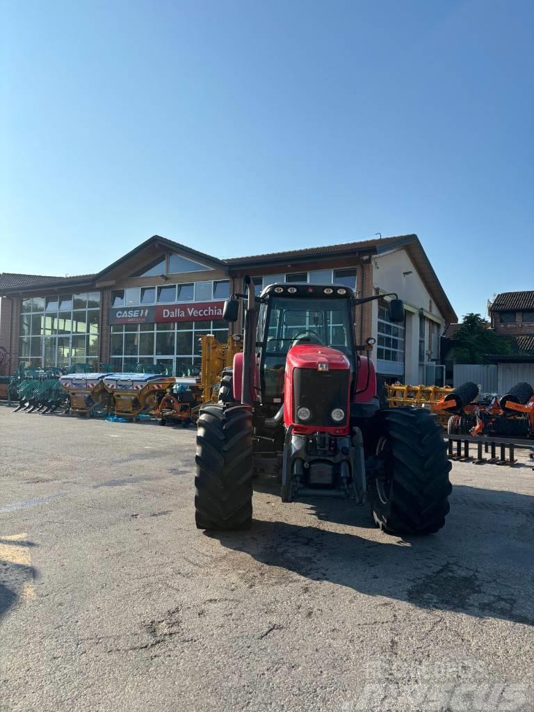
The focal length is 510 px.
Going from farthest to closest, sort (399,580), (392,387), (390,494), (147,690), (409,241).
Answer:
(409,241) > (392,387) > (390,494) > (399,580) > (147,690)

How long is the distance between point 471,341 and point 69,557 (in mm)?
30784

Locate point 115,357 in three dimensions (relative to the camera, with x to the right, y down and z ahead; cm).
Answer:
(-820, 9, 2742)

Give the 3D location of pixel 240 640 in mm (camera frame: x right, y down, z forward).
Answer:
(-157, 1668, 2982)

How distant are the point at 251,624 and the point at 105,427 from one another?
1223 centimetres

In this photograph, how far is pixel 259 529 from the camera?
5051 mm

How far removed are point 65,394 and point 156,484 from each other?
1456 centimetres

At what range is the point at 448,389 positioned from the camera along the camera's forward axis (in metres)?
14.1

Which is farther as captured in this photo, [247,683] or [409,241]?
[409,241]

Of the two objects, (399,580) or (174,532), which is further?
(174,532)

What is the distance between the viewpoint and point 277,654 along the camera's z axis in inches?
112

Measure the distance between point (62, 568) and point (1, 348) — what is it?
103 ft

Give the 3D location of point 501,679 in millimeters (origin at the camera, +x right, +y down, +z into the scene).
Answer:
(1219, 1681, 2639)

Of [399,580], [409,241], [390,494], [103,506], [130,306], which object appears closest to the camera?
[399,580]

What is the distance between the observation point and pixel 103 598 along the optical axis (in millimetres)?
3516

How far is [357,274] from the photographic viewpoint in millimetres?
19891

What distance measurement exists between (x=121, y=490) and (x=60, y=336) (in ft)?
83.8

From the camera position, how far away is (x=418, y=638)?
303 cm

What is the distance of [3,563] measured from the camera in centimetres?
412

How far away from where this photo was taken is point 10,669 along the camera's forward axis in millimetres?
2682

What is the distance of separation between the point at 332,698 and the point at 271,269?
20.2 meters

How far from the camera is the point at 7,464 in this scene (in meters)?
8.45

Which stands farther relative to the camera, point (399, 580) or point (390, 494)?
point (390, 494)
